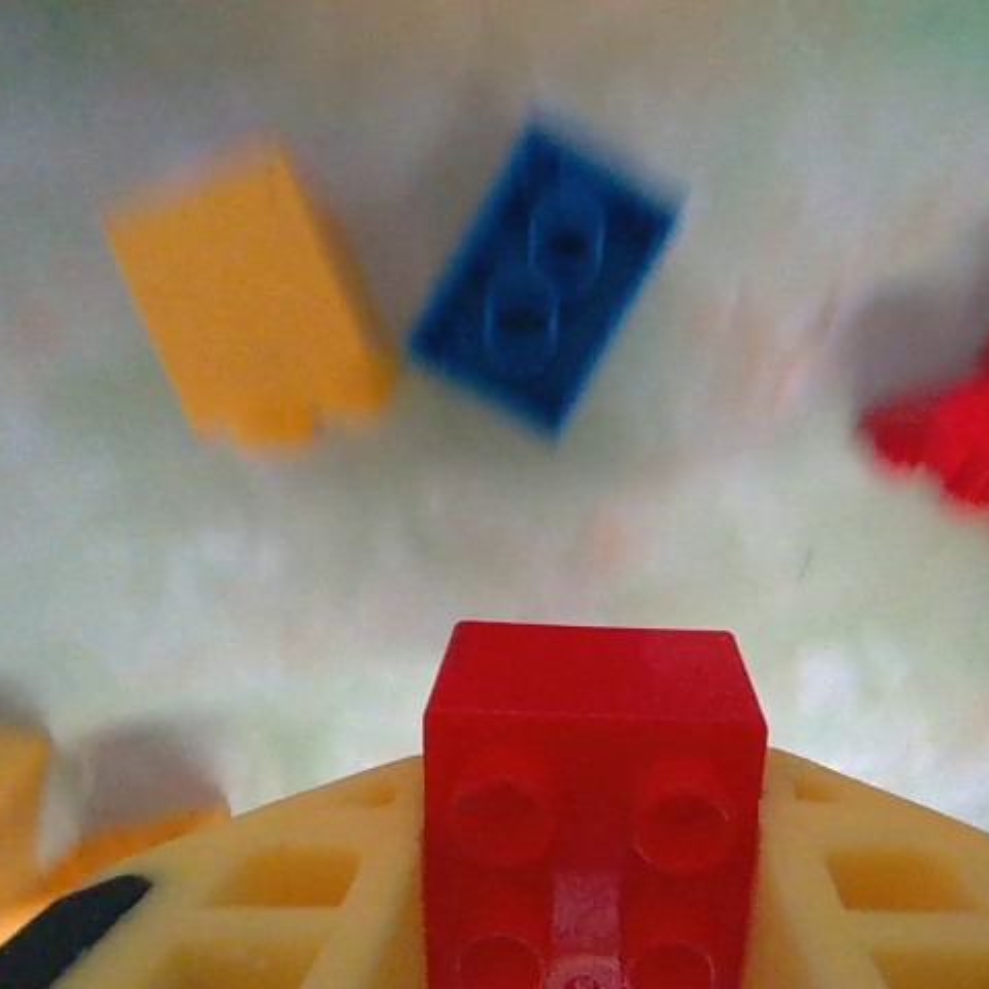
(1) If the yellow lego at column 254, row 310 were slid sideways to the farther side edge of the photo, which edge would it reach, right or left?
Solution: Right
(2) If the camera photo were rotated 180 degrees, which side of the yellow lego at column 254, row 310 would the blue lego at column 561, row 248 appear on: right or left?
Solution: Left
